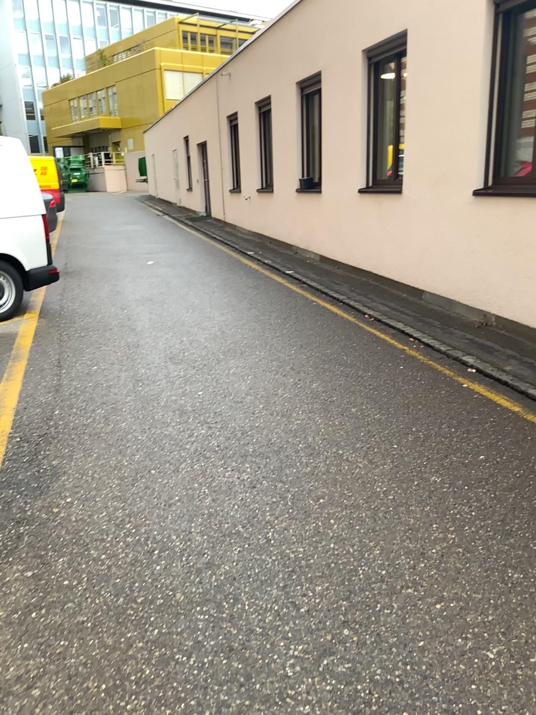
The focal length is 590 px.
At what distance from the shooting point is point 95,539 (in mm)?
2545

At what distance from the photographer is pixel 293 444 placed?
11.4 ft

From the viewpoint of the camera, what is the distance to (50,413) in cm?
383

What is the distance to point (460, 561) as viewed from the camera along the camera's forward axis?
240 centimetres

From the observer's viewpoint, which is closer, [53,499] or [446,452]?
[53,499]

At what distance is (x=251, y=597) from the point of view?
2201mm

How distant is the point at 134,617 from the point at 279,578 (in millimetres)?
562

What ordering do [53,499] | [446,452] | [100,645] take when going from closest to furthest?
[100,645]
[53,499]
[446,452]

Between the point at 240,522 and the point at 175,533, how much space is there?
0.29 metres

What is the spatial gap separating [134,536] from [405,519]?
3.97 ft

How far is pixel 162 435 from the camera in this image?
140 inches

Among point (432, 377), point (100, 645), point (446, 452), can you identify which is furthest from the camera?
point (432, 377)

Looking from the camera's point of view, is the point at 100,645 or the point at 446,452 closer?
the point at 100,645

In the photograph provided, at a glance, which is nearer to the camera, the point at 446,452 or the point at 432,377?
the point at 446,452

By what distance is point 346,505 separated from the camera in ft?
9.24

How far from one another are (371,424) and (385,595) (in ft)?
5.23

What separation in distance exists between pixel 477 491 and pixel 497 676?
1167 mm

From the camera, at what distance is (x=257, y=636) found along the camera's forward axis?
2.02 m

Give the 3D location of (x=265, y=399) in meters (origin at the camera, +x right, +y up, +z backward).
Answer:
(-0.01, -0.35, -4.13)

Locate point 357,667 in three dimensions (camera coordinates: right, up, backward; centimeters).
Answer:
(29, -102, -190)

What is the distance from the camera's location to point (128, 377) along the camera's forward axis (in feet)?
14.8

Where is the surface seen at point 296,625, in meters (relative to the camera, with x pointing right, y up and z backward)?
(0.10, -0.96, -2.07)

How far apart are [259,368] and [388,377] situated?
100 cm
